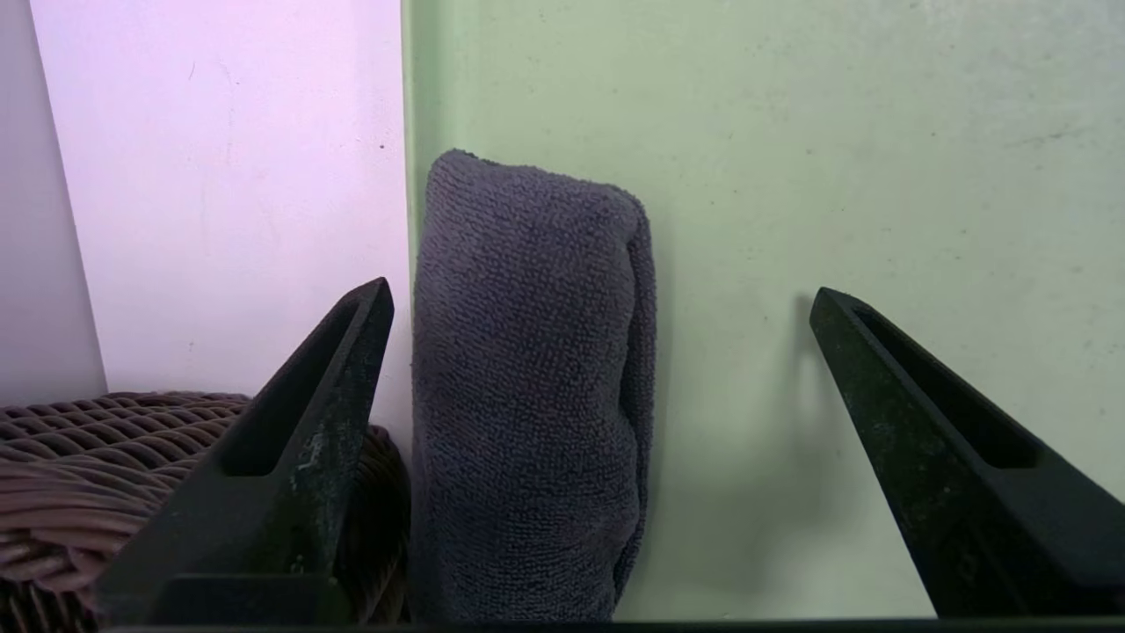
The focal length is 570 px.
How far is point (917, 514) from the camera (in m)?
0.09
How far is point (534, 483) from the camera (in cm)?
11.8
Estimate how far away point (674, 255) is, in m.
0.14
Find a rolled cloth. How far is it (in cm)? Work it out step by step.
Position in the image: (531, 388)
Edges: (413, 385), (653, 390)
Apparent size = √((653 − 413)² + (390 − 385)²) = 240 px
Actual size ≈ 5.2 cm
Distance from the camera = focal length × actual size ÷ apparent size = 570 × 5.2 ÷ 240 = 12.3 cm
